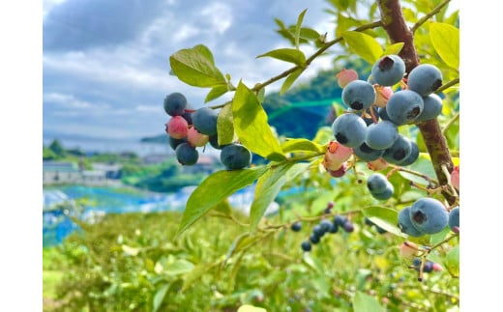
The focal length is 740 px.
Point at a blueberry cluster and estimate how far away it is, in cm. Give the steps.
Position in the image: (386, 112)
Endpoints: (333, 175), (424, 64)
Span in the image = sqrt((424 - 333)^2 + (175 - 64)^2) = 144 px
Real span ≈ 5.8 cm
Depth = focal length * real span / span in the image = 740 * 5.8 / 144 = 29.8 cm
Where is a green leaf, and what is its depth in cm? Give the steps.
Position in the image: (216, 192)
Endpoints: (176, 233), (266, 166)
Span in the image = sqrt((266 - 176)^2 + (233 - 166)^2) = 112 px
Real span ≈ 4.6 cm
Depth = focal length * real span / span in the image = 740 * 4.6 / 112 = 30.4 cm
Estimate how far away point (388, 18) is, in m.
0.34
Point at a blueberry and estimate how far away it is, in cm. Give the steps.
Position in the image: (429, 215)
Endpoints: (411, 207), (446, 225)
Span in the image = sqrt((446 - 411)^2 + (225 - 207)^2) = 39 px
Real span ≈ 1.7 cm
Depth = focal length * real span / span in the image = 740 * 1.7 / 39 = 32.3 cm
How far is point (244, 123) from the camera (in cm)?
29.9
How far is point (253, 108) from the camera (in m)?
0.30
